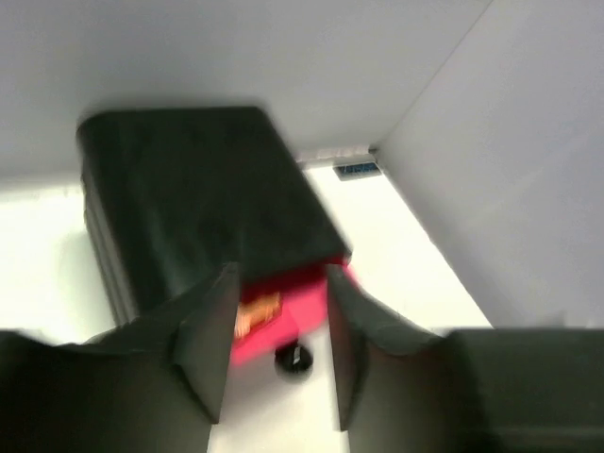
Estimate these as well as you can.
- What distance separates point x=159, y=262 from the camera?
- Looks like 25.7 centimetres.
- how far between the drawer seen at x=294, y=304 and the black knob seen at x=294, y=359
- About 5.8 centimetres.
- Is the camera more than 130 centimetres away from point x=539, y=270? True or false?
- False.
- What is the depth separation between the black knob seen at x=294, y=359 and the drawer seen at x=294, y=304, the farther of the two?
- My estimate is 4.8 centimetres.
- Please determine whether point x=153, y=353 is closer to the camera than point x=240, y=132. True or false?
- True.
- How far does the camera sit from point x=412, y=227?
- 66.5 centimetres or so.
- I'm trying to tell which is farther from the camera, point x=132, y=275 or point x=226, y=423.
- Point x=226, y=423 is farther.
